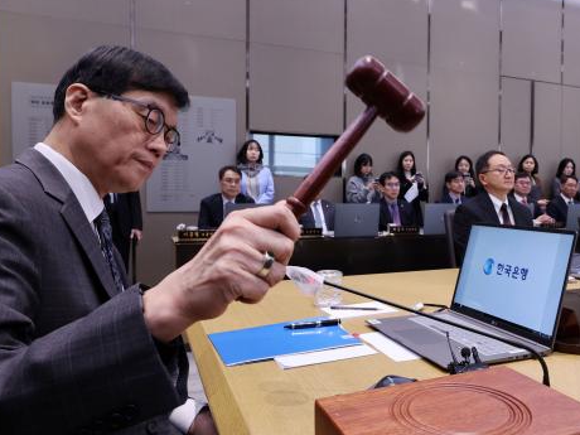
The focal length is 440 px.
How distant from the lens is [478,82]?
6278 mm

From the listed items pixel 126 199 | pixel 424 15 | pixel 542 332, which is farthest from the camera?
pixel 424 15

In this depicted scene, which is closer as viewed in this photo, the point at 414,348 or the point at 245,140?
the point at 414,348

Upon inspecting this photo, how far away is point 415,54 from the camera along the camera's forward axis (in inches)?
234

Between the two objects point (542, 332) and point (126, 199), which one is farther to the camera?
point (126, 199)

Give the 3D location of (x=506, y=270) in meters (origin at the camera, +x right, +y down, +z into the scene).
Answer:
(0.57, 0.14, 1.15)

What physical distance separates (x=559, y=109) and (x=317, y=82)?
404 centimetres

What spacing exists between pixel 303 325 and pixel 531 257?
24.6 inches

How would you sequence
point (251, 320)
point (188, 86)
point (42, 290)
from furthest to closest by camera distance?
point (188, 86)
point (251, 320)
point (42, 290)

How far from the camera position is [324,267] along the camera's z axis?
354cm

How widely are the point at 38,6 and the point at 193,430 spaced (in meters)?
4.71

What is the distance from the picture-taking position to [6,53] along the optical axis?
13.8 ft

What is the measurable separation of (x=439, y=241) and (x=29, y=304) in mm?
3759

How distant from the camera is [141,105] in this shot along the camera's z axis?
857mm

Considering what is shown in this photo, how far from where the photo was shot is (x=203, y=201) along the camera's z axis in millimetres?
4308

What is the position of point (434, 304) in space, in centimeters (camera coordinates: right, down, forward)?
(49, 30, 147)

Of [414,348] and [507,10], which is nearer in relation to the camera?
[414,348]

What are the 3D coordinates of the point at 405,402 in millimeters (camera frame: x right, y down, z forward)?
(161, 259, 605)

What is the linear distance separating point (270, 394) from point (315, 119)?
485 centimetres

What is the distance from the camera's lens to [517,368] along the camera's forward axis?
96 cm

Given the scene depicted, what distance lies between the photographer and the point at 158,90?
88cm

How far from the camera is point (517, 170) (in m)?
6.41

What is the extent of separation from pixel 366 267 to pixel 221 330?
2.57 meters
